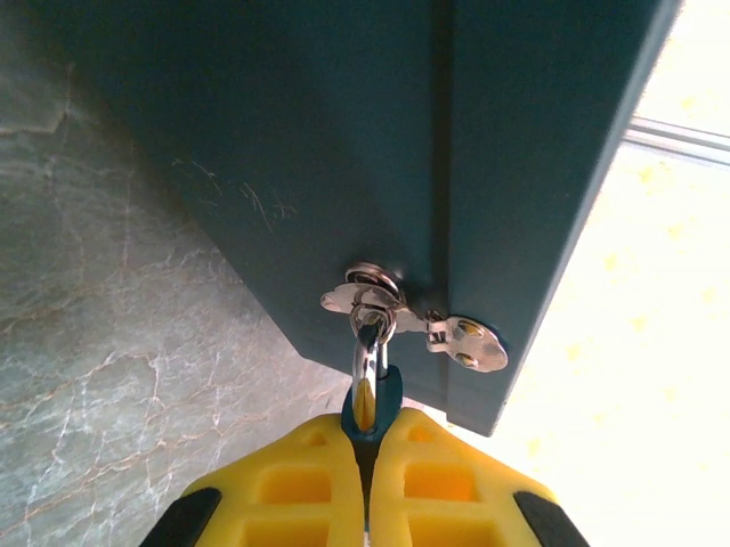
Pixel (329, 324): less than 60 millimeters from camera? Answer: no
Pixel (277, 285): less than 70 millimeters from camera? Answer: no
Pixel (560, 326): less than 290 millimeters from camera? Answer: no
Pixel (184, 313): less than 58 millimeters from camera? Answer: no
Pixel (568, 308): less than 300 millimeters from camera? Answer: no
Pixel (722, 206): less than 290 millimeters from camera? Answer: no
